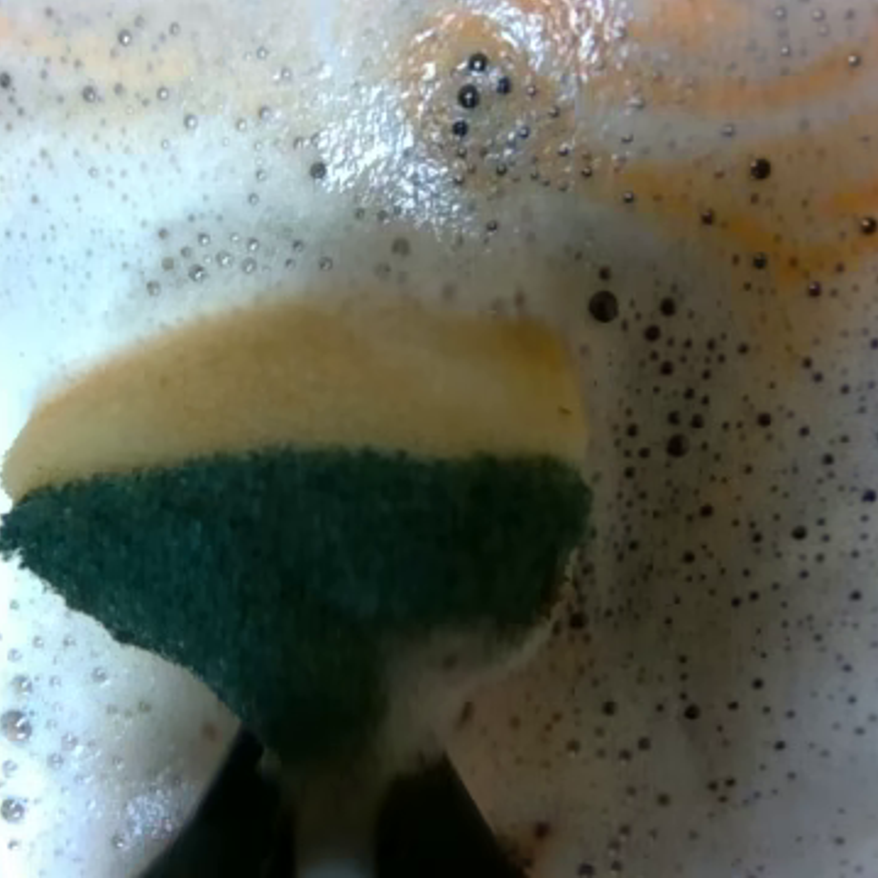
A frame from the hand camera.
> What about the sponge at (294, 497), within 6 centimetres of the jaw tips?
Yes.
